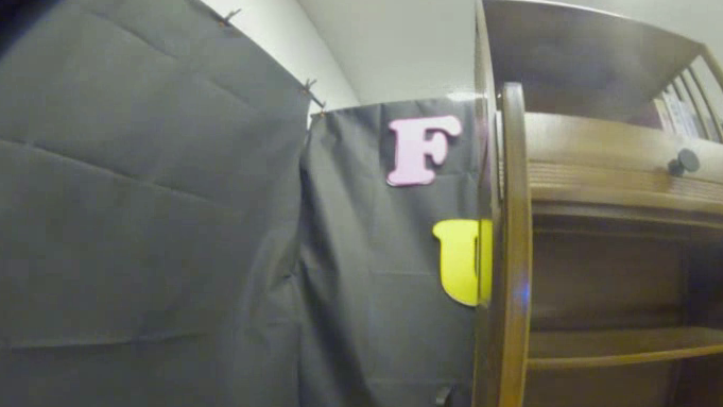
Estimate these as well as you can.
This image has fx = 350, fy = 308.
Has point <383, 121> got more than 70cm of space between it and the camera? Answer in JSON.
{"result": true}
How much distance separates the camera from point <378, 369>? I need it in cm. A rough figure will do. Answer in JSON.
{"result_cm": 95}
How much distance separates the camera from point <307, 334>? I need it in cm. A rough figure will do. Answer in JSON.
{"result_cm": 108}
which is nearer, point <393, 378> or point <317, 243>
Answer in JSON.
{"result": "point <393, 378>"}
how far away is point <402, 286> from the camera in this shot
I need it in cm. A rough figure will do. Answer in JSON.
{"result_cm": 104}
